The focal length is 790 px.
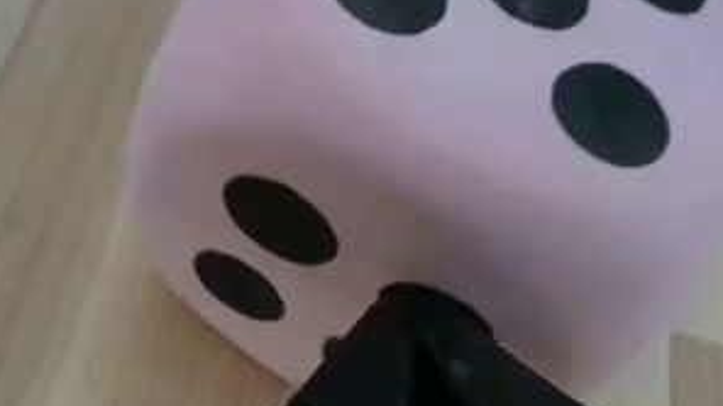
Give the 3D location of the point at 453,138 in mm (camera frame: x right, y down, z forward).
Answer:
(11, -8, 93)

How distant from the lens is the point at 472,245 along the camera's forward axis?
96 mm

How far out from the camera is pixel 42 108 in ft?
0.56

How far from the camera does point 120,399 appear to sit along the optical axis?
151mm

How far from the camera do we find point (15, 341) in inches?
5.94

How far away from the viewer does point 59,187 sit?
0.17 metres

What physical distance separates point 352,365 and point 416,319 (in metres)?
0.02

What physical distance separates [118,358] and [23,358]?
1.8cm

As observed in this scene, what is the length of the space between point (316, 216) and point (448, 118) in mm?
23

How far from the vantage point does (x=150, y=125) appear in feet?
0.36

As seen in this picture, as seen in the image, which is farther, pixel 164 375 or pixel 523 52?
pixel 164 375

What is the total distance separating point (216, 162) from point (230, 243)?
0.056 ft

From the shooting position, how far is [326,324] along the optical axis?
12.2 cm

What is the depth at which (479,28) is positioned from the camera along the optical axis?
0.325 feet

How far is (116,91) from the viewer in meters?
0.18

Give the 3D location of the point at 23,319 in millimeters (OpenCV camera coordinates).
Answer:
(-66, 23, 153)

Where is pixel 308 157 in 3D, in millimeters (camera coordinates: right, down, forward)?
(-6, -6, 98)

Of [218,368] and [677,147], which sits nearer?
[677,147]

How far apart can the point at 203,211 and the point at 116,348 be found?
5.4cm
